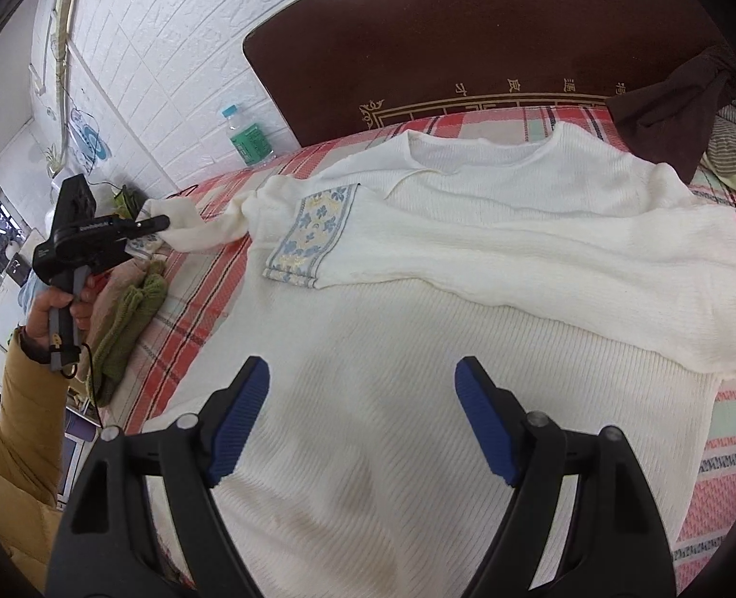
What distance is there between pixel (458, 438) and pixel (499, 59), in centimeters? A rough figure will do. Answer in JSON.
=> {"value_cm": 42}
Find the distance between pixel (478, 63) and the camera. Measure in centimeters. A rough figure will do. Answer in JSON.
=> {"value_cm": 28}
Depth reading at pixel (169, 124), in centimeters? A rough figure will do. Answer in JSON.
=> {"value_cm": 60}
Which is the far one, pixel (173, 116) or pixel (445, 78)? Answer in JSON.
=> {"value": "pixel (173, 116)"}
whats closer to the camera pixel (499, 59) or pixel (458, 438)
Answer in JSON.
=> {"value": "pixel (458, 438)"}
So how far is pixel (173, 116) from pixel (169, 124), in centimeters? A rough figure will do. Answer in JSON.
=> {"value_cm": 5}
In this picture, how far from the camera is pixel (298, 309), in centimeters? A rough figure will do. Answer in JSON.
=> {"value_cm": 22}
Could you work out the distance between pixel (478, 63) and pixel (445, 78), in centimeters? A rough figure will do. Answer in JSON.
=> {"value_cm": 6}
